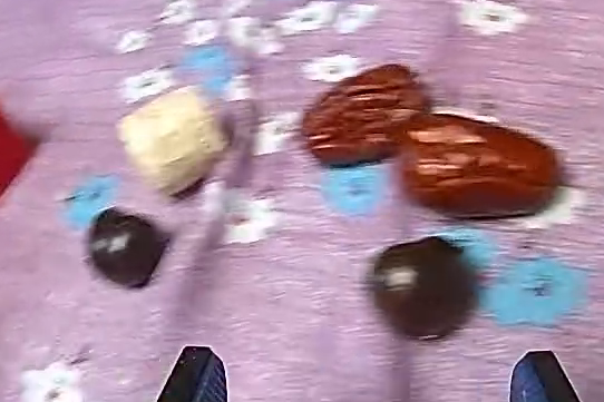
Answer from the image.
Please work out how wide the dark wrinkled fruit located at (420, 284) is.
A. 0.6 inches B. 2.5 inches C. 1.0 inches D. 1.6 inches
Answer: C. 1.0 inches
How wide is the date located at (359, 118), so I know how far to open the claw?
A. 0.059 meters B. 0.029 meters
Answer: B. 0.029 meters
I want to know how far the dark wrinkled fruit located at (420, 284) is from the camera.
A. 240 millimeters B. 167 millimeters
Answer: B. 167 millimeters
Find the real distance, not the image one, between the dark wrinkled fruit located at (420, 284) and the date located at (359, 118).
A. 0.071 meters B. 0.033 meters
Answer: A. 0.071 meters
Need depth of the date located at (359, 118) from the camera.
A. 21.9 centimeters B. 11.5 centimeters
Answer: A. 21.9 centimeters
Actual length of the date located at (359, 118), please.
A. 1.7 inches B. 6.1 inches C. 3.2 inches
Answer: A. 1.7 inches
